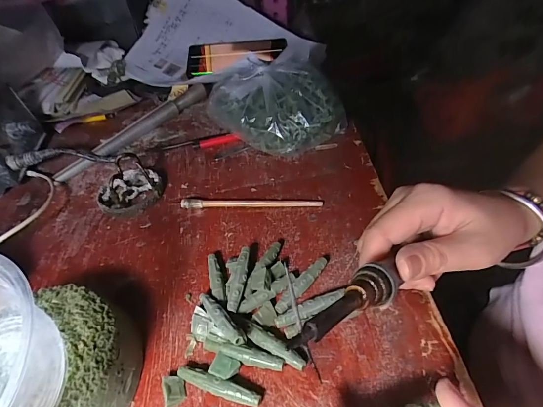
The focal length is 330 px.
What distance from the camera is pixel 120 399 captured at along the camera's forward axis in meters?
0.20

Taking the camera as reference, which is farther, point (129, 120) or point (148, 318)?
point (129, 120)

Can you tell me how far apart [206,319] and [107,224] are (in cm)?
16.5

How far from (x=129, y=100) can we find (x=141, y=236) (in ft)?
0.88

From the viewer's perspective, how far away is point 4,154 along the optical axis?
1.191 ft

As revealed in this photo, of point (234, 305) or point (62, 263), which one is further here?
point (62, 263)

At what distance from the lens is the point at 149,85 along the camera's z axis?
1.741ft

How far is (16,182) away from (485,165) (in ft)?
5.85

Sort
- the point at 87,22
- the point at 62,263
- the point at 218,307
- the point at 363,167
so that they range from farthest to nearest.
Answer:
the point at 87,22, the point at 363,167, the point at 62,263, the point at 218,307

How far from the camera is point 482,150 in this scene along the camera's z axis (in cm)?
157.5

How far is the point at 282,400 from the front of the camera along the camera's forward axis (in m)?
0.20

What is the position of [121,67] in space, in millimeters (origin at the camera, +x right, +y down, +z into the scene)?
(-248, -225, 530)

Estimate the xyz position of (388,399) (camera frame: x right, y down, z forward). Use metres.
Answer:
(0.069, 0.117, 0.202)

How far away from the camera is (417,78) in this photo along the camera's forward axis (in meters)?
1.77

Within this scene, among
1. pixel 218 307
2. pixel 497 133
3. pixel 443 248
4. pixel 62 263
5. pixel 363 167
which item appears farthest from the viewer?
pixel 497 133

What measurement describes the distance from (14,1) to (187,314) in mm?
578

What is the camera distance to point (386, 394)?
8.04 inches

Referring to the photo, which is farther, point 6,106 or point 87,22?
point 87,22

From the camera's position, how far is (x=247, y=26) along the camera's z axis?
1.767 feet

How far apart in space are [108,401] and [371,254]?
18.4cm

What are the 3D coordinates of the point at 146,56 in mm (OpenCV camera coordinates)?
(-209, -246, 540)

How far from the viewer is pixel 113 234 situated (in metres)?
0.32

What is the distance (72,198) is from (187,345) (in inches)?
9.35
